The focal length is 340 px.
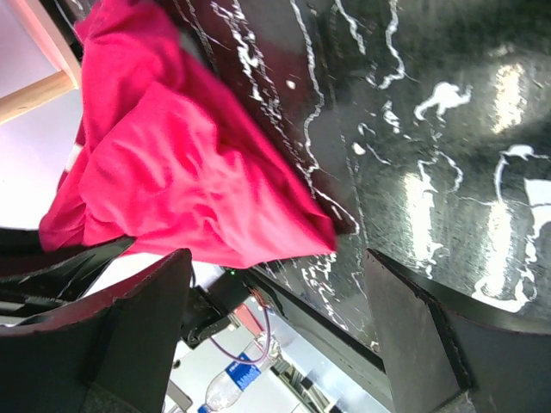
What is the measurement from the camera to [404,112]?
0.133 metres

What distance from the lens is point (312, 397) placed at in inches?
35.35

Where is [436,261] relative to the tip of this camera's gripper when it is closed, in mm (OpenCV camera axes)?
(85, 8, 28)

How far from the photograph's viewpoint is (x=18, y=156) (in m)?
0.595

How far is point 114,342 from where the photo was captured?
0.264ft

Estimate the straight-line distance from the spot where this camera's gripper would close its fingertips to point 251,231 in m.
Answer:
0.119

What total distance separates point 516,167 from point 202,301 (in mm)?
515

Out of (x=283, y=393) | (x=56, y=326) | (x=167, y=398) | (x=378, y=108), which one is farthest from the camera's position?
(x=283, y=393)

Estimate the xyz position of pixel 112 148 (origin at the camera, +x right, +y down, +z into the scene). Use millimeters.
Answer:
(-118, -44, 238)

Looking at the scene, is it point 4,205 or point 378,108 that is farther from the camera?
point 4,205

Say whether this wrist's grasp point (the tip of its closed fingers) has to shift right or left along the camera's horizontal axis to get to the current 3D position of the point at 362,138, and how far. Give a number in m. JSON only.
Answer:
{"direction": "right", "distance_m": 0.042}

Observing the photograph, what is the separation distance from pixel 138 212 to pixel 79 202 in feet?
0.167

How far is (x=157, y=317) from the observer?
0.354 ft

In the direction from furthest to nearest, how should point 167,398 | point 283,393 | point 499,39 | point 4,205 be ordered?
point 283,393
point 167,398
point 4,205
point 499,39

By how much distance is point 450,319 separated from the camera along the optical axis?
0.073 m

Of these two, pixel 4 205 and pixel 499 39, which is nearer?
pixel 499 39

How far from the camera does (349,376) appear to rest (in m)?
0.488

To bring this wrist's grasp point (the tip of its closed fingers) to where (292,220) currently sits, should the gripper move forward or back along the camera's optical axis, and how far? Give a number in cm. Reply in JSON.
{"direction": "forward", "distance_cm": 8.0}

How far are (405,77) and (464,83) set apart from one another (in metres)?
0.021

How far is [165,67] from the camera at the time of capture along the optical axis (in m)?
0.215

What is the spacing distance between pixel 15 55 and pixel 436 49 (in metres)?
0.686

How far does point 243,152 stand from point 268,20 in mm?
85

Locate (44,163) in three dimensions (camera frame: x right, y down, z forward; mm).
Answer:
(-438, -88, 623)

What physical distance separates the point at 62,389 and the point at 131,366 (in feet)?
0.088

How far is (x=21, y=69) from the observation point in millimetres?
558

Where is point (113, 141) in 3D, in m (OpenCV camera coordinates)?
(-0.116, -0.048, 0.235)
